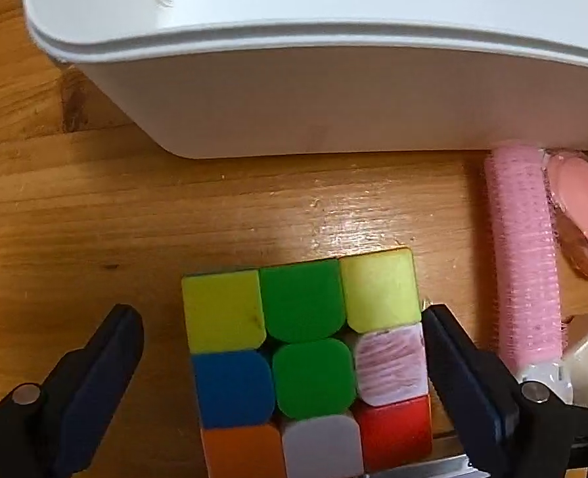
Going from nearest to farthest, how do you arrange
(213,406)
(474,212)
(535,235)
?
(213,406) → (535,235) → (474,212)

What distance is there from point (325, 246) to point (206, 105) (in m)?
0.070

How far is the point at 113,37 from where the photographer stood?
58 mm

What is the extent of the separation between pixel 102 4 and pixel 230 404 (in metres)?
0.109

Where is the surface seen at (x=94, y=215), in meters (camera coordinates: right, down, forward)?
(-0.075, -0.008, 0.139)

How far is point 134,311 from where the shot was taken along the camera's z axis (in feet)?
0.343

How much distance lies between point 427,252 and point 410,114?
60 millimetres

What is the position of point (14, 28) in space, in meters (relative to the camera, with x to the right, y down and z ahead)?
(-0.140, -0.102, 0.146)

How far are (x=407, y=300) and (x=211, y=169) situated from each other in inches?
3.45

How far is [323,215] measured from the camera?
0.145 meters

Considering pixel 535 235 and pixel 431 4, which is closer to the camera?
pixel 535 235

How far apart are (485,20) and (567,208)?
0.098m

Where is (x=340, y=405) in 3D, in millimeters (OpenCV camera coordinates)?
(11, 38, 85)

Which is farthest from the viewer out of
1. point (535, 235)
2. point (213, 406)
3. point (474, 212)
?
point (474, 212)

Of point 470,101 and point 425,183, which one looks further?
point 425,183

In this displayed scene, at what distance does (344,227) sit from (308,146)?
33 mm

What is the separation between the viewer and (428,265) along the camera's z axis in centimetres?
14.5

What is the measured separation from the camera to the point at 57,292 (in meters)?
0.134

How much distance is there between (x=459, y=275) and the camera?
145mm

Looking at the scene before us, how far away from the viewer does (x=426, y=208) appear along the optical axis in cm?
14.8

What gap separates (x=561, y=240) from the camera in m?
0.148

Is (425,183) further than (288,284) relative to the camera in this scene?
Yes

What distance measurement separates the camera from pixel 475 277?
14.6 centimetres
